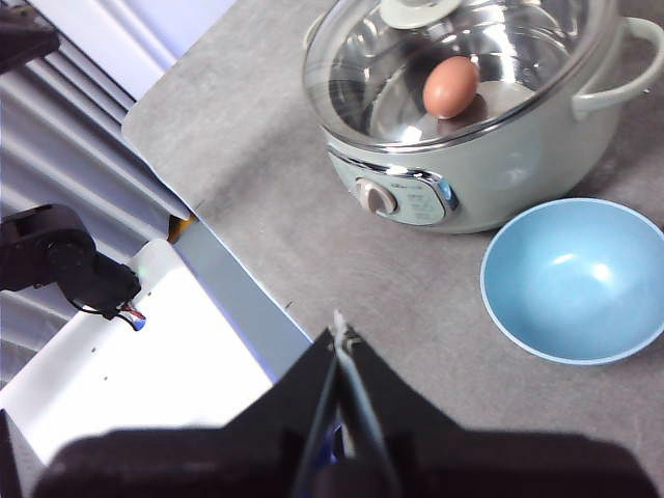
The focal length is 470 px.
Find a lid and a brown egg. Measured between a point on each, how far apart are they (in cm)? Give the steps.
Lid: pixel (367, 67), depth ≈ 45.2 cm
Brown egg: pixel (450, 87), depth ≈ 39.7 cm
Gap in the image plane ≈ 7.7 cm
Depth gap = 45.2 − 39.7 = 5.5 cm
Straight-line distance = √(gap in the image plane² + depth gap²) = √(7.7² + 5.5²) = 9.5 cm
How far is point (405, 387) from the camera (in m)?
0.10
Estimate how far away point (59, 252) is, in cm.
45.3
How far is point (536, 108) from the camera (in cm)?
29.4
